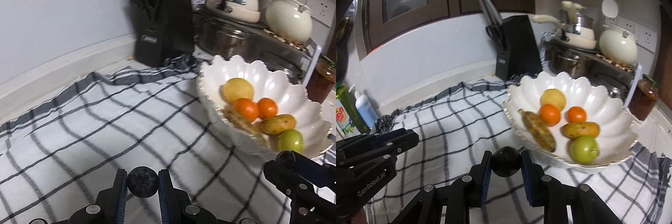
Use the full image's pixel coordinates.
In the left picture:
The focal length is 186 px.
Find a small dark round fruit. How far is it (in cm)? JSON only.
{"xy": [141, 185], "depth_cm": 11.6}
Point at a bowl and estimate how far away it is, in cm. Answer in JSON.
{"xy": [259, 73], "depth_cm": 36.1}
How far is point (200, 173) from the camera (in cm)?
23.8
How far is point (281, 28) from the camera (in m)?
0.362
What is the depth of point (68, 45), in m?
0.358
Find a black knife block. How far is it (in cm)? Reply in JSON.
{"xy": [162, 22], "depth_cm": 36.1}
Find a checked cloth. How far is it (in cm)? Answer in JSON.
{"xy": [72, 133], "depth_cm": 28.4}
